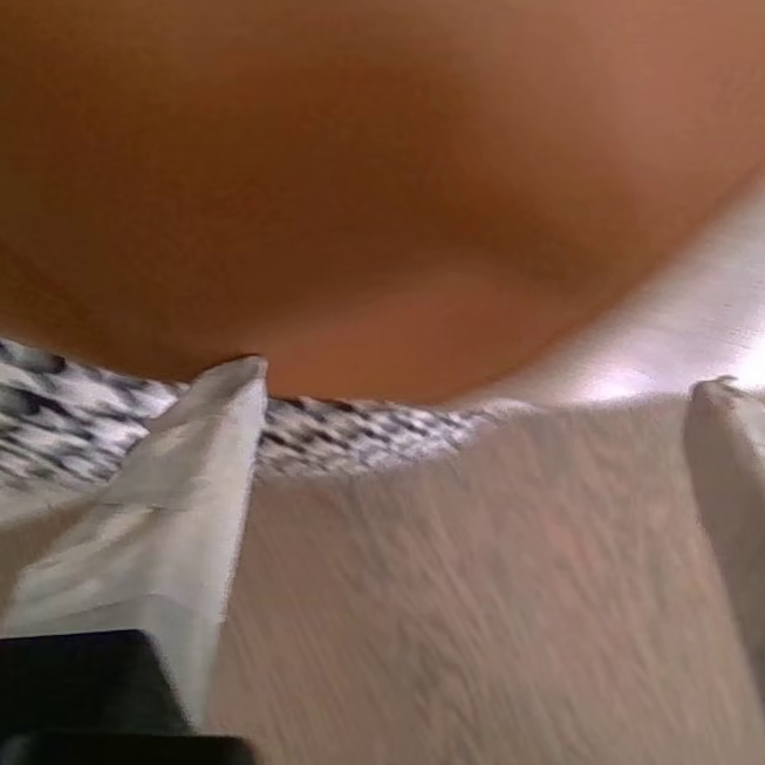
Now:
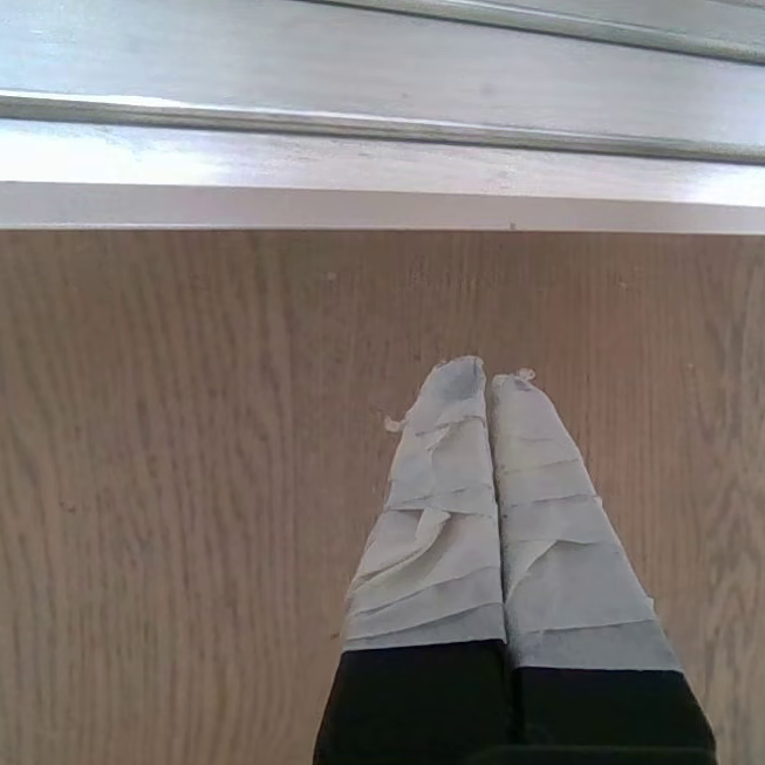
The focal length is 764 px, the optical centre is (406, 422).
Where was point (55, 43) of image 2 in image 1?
out of view
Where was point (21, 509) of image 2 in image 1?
out of view
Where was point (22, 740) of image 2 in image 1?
out of view
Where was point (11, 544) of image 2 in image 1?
out of view
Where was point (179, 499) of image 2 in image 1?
out of view
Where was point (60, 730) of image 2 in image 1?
out of view
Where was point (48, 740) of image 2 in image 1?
out of view
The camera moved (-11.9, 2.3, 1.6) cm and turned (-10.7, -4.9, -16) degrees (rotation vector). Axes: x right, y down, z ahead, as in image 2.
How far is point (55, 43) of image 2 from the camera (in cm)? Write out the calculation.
In image 1: out of view, so can't triangulate
Estimated depth ≈ 21.0 cm
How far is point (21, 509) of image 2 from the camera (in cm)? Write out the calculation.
In image 1: out of view, so can't triangulate
Estimated depth ≈ 29.2 cm
